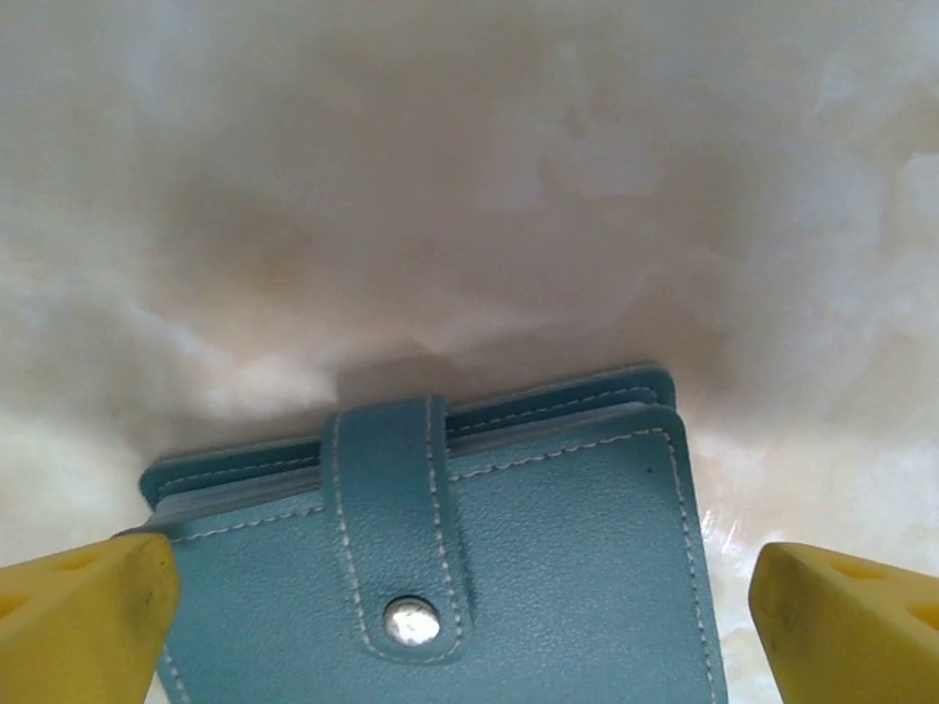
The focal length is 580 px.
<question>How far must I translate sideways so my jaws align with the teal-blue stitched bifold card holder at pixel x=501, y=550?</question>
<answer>0.6 centimeters to the right</answer>
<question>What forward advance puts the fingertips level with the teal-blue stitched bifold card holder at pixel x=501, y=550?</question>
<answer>~0.7 centimeters</answer>
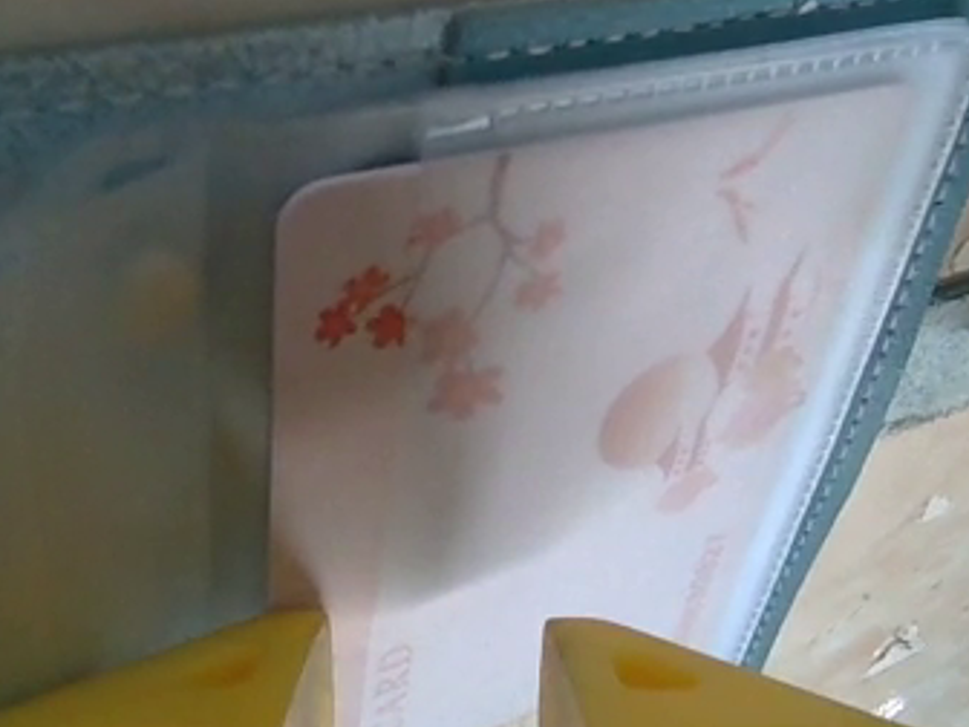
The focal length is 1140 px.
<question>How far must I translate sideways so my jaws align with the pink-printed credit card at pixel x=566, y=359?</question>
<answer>1.0 centimeters to the right</answer>
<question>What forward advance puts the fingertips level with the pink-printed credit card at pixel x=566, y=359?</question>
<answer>~0.9 centimeters</answer>
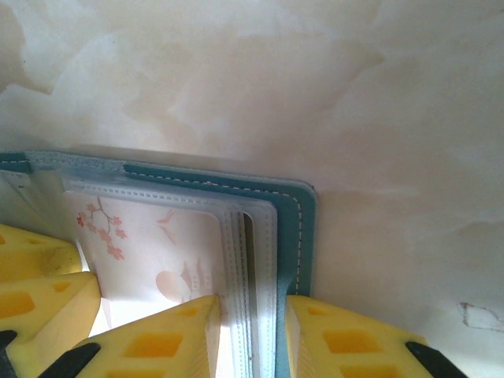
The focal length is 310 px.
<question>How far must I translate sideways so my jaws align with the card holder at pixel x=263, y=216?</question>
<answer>0.2 centimeters to the right</answer>
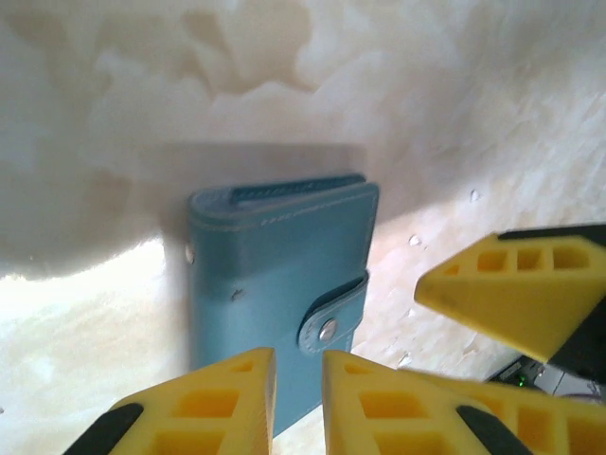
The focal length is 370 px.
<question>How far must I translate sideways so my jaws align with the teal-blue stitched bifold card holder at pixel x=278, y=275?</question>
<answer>0.7 centimeters to the left</answer>
